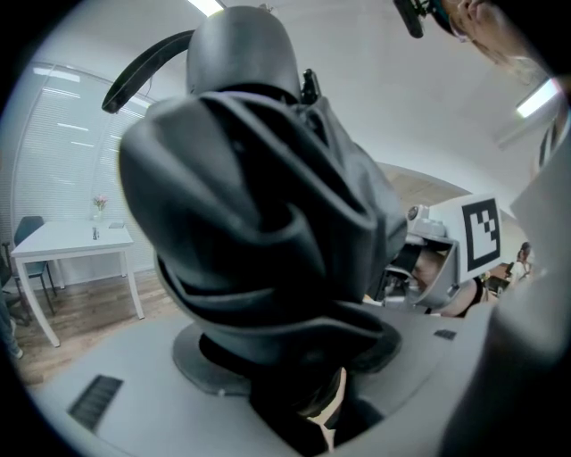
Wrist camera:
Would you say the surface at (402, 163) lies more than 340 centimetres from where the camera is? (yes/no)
No.
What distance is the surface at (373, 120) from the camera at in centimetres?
About 153 centimetres.
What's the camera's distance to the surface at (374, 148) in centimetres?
About 167 centimetres.
